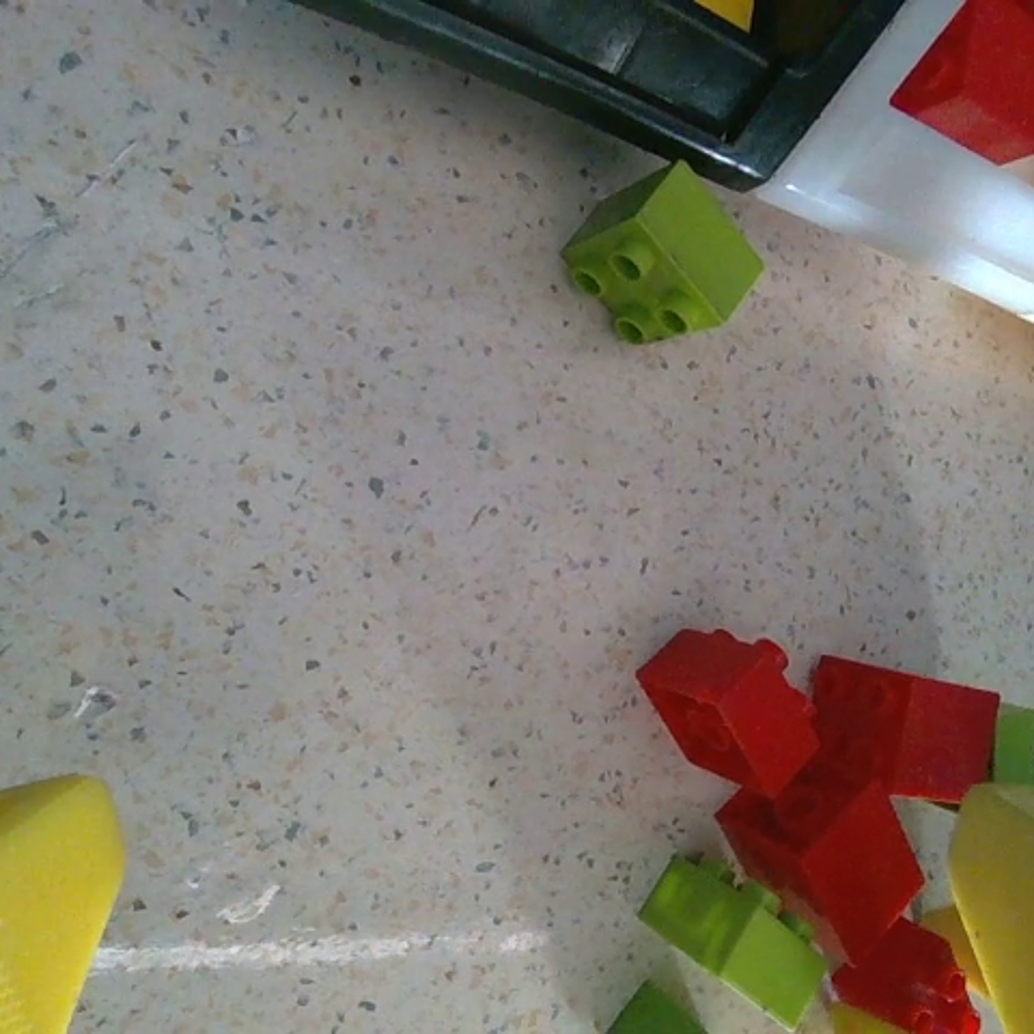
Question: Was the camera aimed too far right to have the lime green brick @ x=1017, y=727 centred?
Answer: no

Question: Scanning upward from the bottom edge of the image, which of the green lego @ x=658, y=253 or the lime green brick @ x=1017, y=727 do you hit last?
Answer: the green lego

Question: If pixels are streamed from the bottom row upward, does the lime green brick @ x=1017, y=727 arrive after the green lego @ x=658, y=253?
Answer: no

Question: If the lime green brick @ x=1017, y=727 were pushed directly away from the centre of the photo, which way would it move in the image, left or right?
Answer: right

